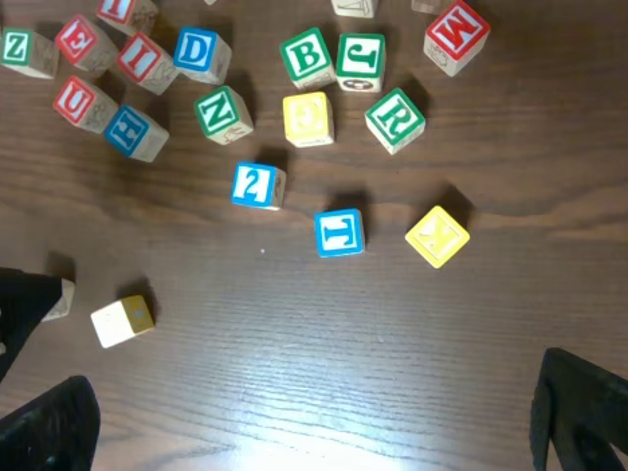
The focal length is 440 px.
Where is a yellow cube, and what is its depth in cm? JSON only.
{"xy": [438, 236], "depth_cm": 28.3}
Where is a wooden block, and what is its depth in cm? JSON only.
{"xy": [220, 108], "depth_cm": 31.4}
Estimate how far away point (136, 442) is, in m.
0.369
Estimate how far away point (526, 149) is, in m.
0.297
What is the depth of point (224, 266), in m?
0.348
